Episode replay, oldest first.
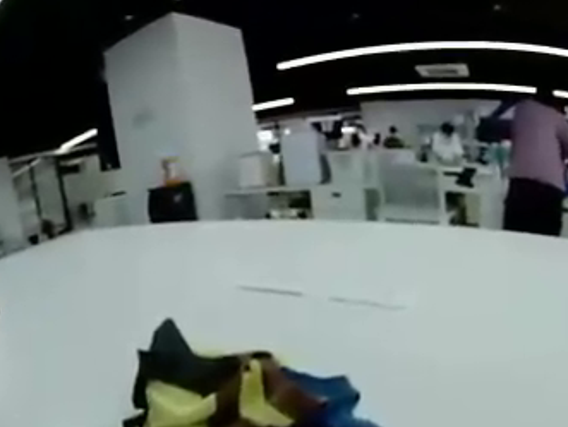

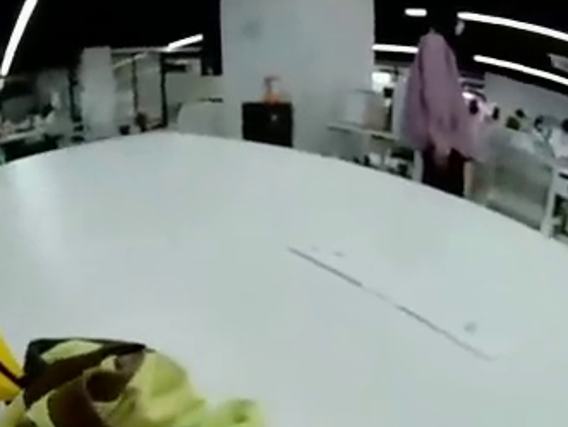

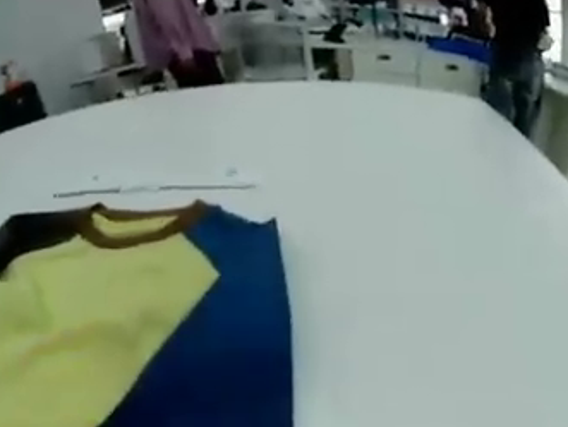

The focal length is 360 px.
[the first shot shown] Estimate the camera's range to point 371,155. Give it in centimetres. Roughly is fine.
237 cm from the camera.
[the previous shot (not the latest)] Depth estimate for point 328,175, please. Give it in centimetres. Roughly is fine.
Approximately 92 cm.
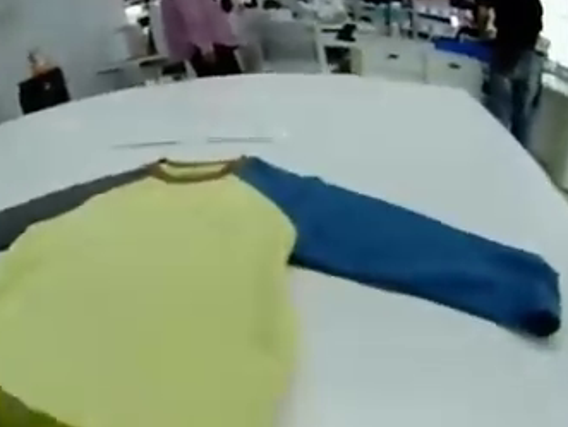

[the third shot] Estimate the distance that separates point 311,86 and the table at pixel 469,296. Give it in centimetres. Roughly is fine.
It comes to 66 cm.
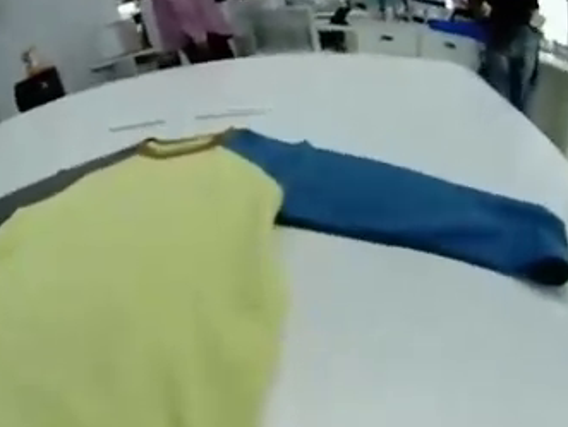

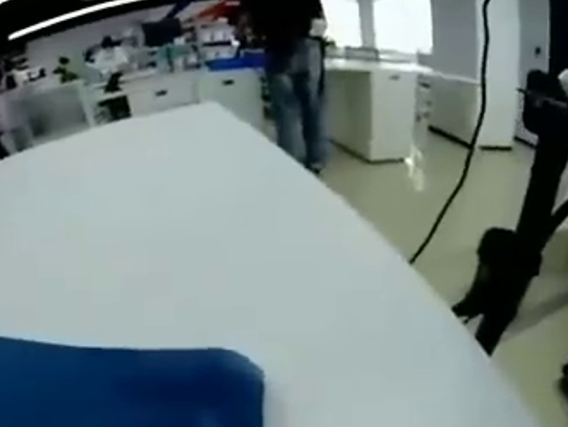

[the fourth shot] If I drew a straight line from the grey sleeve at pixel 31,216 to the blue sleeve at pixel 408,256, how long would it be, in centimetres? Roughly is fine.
About 47 cm.
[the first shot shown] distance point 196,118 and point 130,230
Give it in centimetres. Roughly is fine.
That's roughly 188 cm.
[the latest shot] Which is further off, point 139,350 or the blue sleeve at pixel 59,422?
Point 139,350 is more distant.
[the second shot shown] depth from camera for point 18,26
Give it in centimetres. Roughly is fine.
Maybe 353 cm.
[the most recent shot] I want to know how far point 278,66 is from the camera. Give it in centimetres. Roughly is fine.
206 cm.
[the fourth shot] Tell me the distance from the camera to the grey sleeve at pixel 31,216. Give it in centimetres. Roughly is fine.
The depth is 42 cm.
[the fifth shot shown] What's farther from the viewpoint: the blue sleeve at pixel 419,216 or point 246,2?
Point 246,2 sits farther back.
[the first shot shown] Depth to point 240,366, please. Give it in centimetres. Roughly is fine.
Roughly 22 cm from the viewpoint.
